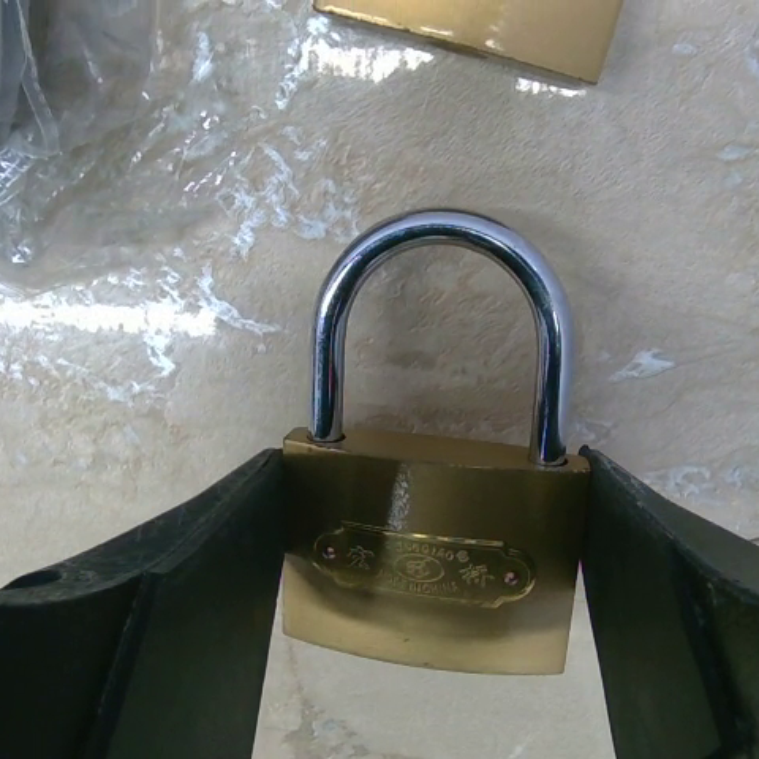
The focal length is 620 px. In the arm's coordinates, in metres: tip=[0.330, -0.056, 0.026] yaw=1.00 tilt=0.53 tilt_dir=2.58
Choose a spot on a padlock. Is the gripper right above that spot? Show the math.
Padlock: at (435, 546)
Where the gripper would land: (433, 463)
Error right in the picture ≈ 0.001 m
Error up in the picture ≈ -0.004 m
Picture right, in the arm's axes = (cos(yaw), sin(yaw)) = (cos(1.00), sin(1.00)) = (0.540, 0.841)
Picture up, in the arm's axes = (-sin(yaw), cos(yaw)) = (-0.841, 0.540)
Move = error right × picture right + error up × picture up = 0.001 × (0.540, 0.841) + (-0.004) × (-0.841, 0.540) = (0.004, -0.001) m
Target = tip + move = (0.330, -0.056) + (0.004, -0.001) = (0.334, -0.057) m
Distance to move = √(0.004² + (-0.001)²) = 0.004 m
Lined up (within 0.02 m)? 0.004 < 0.02, so yes
